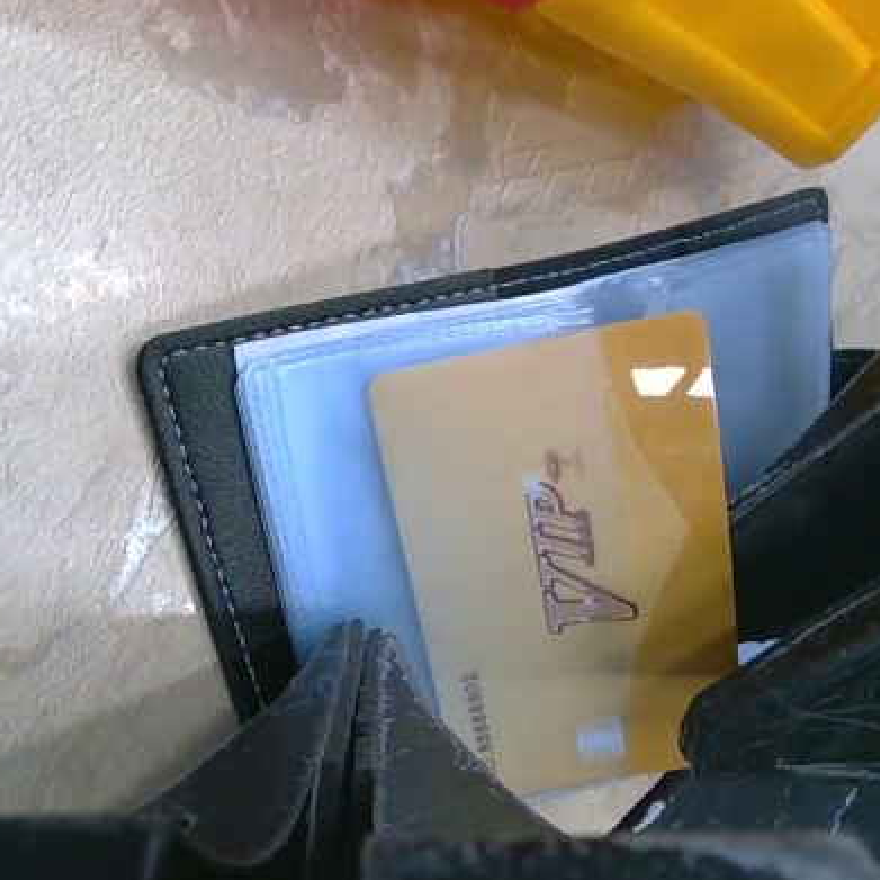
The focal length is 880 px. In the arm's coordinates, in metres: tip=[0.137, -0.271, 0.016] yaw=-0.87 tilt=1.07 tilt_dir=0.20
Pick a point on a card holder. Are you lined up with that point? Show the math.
Card holder: at (187, 365)
Spot straight below the gripper: (333, 647)
Offset right in the image ≈ -0.031 m
Offset up in the image ≈ 0.045 m
Image right, in the arm's axes = (cos(yaw), sin(yaw)) = (cos(-0.87), sin(-0.87)) = (0.645, -0.764)
Image up, in the arm's axes = (-sin(yaw), cos(yaw)) = (0.764, 0.645)
Move = offset right × image right + offset up × image up = -0.031 × (0.645, -0.764) + 0.045 × (0.764, 0.645) = (0.014, 0.053) m
New position = tip + move = (0.137, -0.271) + (0.014, 0.053) = (0.151, -0.218) m
Distance to move = √(0.014² + 0.053²) = 0.055 m
Lined up (within 0.02 m)? 0.055 ≥ 0.02, so no
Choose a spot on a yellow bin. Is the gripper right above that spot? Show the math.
Yellow bin: at (797, 48)
Spot straight below the gripper: (333, 647)
Offset right in the image ≈ 0.093 m
Offset up in the image ≈ 0.126 m
Image right, in the arm's axes = (cos(yaw), sin(yaw)) = (cos(-0.87), sin(-0.87)) = (0.645, -0.764)
Image up, in the arm's axes = (-sin(yaw), cos(yaw)) = (0.764, 0.645)
Move = offset right × image right + offset up × image up = 0.093 × (0.645, -0.764) + 0.126 × (0.764, 0.645) = (0.156, 0.010) m
New position = tip + move = (0.137, -0.271) + (0.156, 0.010) = (0.293, -0.261) m
Distance to move = √(0.156² + 0.010²) = 0.156 m
Lined up (within 0.02 m)? 0.156 ≥ 0.02, so no
